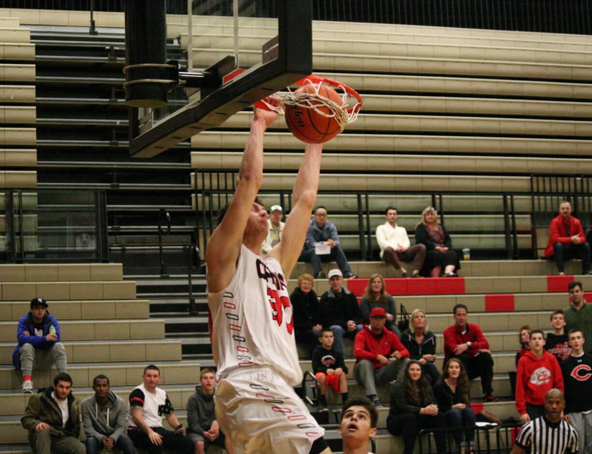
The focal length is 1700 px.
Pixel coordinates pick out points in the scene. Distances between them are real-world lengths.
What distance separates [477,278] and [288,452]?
49.2 feet

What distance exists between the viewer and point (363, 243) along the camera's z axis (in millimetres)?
22748

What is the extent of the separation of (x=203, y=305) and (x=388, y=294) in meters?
2.36

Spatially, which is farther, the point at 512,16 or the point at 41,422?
the point at 512,16

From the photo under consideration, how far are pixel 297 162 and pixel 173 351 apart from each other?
8.36 m

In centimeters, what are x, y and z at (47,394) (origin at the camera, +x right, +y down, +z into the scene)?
(-228, 153, 1557)

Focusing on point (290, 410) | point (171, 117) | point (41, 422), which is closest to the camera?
point (290, 410)

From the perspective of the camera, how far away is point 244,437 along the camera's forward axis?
754cm

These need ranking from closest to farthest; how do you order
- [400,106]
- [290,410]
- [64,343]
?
[290,410] → [64,343] → [400,106]

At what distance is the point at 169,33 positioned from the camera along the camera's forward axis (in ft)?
29.3

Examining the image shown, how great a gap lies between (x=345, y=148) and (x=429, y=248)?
5055 millimetres

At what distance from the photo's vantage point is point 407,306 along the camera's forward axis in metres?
20.8

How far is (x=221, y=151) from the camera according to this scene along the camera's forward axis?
85.0ft

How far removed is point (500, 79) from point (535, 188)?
2.06 meters

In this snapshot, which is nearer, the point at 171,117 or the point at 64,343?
the point at 171,117

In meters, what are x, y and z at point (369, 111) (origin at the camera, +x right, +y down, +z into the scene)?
(1.17, -1.85, 27.21)

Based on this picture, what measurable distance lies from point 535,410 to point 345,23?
36.9 feet

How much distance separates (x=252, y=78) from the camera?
7453 millimetres

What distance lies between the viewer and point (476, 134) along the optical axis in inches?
1103

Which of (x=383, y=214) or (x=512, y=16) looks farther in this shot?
(x=512, y=16)

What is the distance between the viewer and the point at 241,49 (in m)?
7.94

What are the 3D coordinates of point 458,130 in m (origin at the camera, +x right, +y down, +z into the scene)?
(2.63, -1.57, 27.60)

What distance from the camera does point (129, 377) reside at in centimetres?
1761
